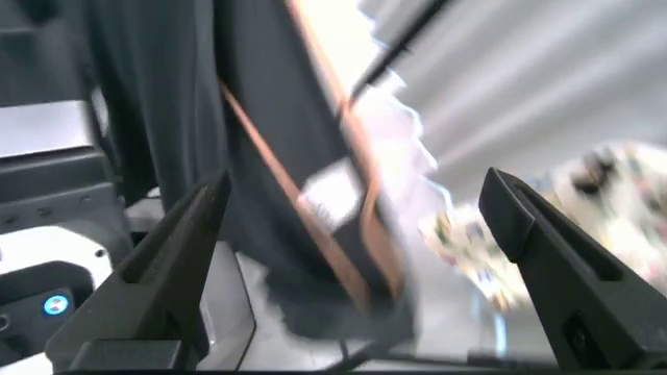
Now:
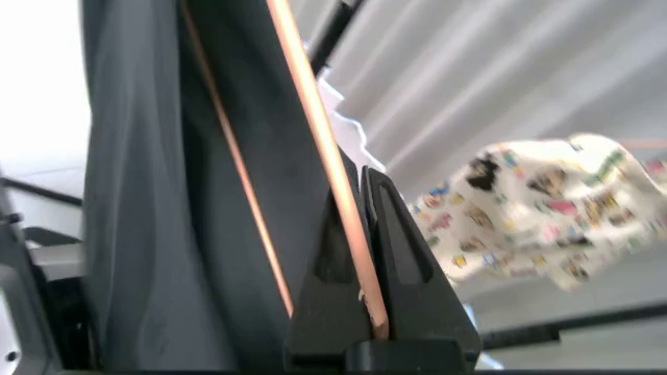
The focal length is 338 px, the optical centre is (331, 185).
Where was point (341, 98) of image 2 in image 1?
[402, 85]
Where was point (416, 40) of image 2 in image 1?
[496, 31]
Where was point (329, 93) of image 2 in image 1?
[390, 76]
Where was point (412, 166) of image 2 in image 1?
[467, 164]
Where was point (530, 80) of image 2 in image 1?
[625, 92]
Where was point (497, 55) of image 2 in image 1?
[590, 59]
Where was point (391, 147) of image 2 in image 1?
[447, 141]
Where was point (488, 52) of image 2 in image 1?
[579, 55]
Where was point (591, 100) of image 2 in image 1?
out of view
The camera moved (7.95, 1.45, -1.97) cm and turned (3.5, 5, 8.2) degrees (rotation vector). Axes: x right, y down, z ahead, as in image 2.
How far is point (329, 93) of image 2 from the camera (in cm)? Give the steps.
In image 1: (390, 76)
Lens distortion: small
With the camera's turn undone = (390, 76) rotated by (-3.5, -5, -8.2) degrees = (345, 94)
Parallax in x = 345 - 329 = 16 px
Pixels from centre = 345 - 331 = 14 px
Depth = (focal length * move right - pixels from centre * move ahead) / parallax = (338 * 7.95 - 14 * (-1.97)) / 16 = (2687.1 - (-27.58)) / 16 = 2714.68 / 16 = 169.7 cm
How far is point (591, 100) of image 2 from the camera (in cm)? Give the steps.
In image 1: out of view, so can't triangulate
Depth: about 91.0 cm
